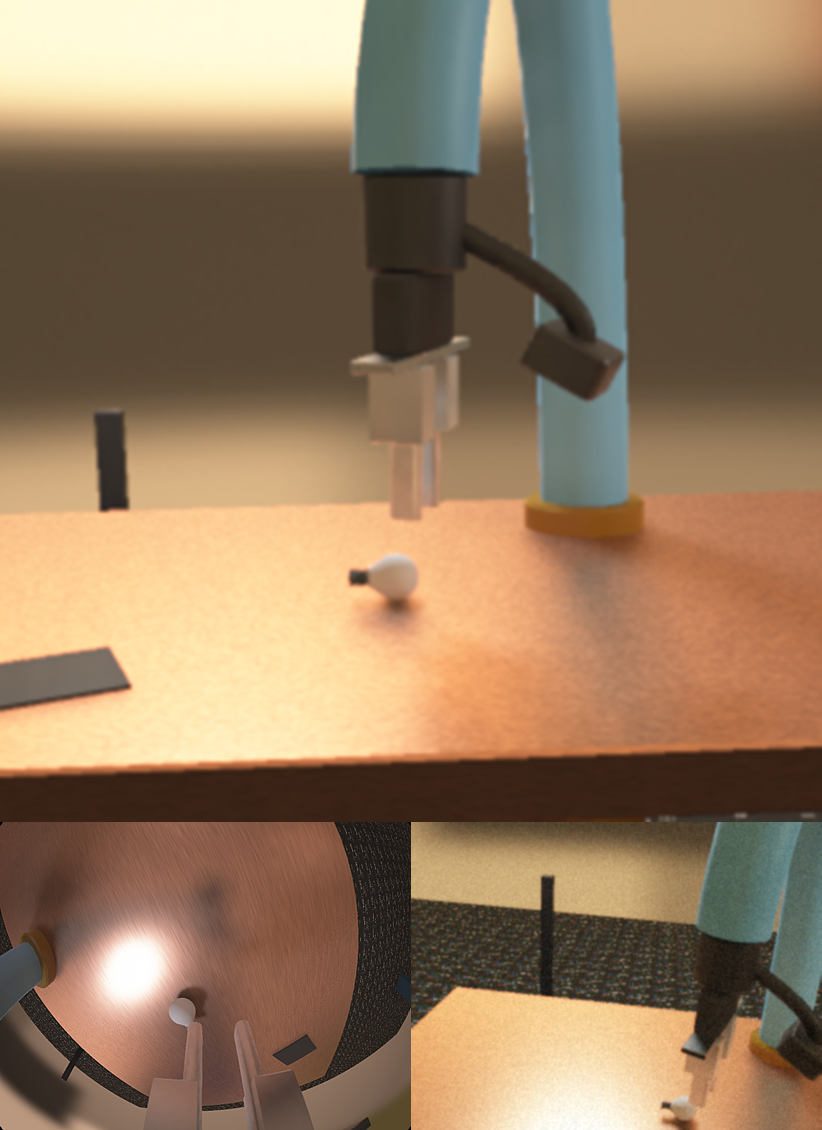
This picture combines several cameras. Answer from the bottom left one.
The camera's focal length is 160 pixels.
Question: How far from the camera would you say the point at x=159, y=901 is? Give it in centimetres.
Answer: 11.6 centimetres

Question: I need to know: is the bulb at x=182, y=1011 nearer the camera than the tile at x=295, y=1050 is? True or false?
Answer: True

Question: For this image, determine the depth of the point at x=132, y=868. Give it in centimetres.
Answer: 10.1 centimetres

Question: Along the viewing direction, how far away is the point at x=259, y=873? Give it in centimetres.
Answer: 10.2 centimetres

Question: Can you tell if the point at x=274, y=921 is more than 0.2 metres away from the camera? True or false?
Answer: False

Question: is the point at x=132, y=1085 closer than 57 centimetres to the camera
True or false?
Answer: True

